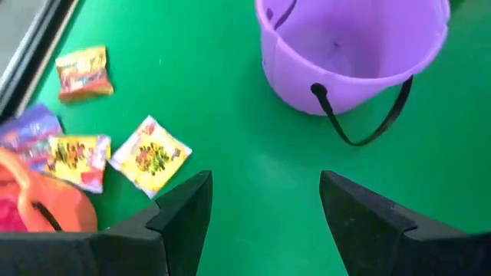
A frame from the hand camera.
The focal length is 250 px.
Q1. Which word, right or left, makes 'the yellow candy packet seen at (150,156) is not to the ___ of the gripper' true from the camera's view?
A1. right

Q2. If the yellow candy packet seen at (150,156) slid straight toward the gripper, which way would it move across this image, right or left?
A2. right

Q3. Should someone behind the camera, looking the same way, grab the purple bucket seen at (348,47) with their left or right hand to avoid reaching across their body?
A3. right

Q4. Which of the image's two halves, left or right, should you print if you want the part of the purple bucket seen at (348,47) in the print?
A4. right

